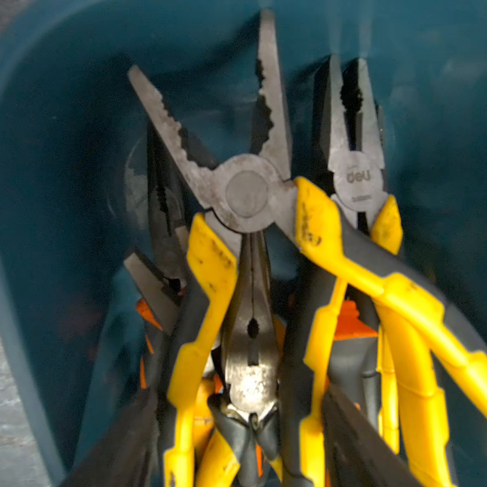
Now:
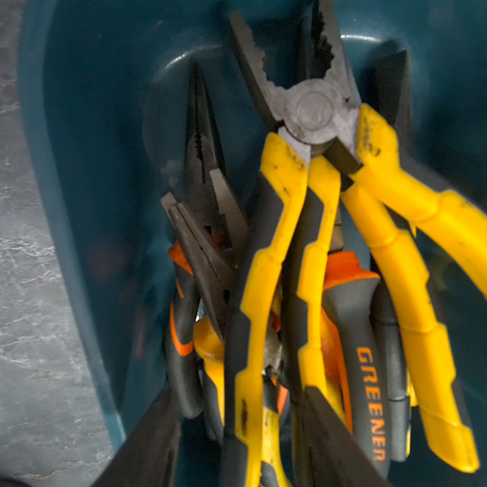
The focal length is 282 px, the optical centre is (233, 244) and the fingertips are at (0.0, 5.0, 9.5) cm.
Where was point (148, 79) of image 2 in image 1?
[118, 138]
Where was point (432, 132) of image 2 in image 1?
[402, 184]
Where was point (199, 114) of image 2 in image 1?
[162, 166]
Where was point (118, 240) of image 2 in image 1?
[83, 300]
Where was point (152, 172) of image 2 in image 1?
[121, 227]
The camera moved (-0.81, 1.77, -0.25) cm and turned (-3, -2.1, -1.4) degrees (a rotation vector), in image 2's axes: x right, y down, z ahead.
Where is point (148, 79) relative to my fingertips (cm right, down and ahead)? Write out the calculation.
Same point in image 1: (118, 138)
Lens distortion: small, but non-square pixels can throw off triangulation
Depth: about 11.7 cm
Right of the camera: about -3.5 cm
Down from the camera: about -6.4 cm
From the fingertips = (right, down, depth) - fingertips = (-3.5, -6.4, 11.7) - (0.0, 5.0, 9.5) = (-3.5, -11.4, 2.2) cm
Between the fingers? no
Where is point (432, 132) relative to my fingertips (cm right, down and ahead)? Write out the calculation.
Same point in image 1: (402, 184)
Lens distortion: small, but non-square pixels can throw off triangulation
Depth: about 13.5 cm
Right of the camera: about 9.5 cm
Down from the camera: about -5.0 cm
From the fingertips = (right, down, depth) - fingertips = (9.5, -5.0, 13.5) - (0.0, 5.0, 9.5) = (9.5, -10.0, 4.0) cm
Between the fingers? no
